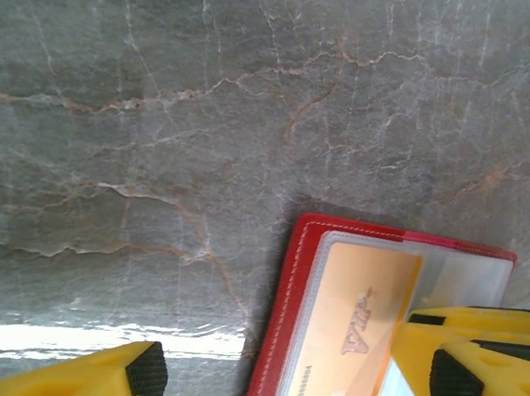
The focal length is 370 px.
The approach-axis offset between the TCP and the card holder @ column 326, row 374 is 4.9 centimetres.
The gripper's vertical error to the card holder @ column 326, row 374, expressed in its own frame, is 6.0 centimetres down.
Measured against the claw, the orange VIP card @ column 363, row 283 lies right.
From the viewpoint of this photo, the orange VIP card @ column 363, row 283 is 16.0 centimetres away.
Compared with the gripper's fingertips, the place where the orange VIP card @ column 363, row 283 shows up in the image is higher.
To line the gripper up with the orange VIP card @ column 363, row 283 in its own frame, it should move 2.8 centimetres right and 2.1 centimetres down.
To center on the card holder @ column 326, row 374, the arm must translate right.
